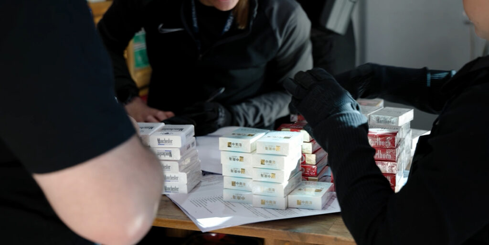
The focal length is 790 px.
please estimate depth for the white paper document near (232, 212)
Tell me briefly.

About 1198 millimetres.

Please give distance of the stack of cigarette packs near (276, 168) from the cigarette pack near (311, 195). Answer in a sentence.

I get 67 millimetres.

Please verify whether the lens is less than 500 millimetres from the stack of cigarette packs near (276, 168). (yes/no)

no

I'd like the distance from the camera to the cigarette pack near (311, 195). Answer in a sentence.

I'd estimate 1193 millimetres.

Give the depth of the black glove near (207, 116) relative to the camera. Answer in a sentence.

The depth is 1520 millimetres.

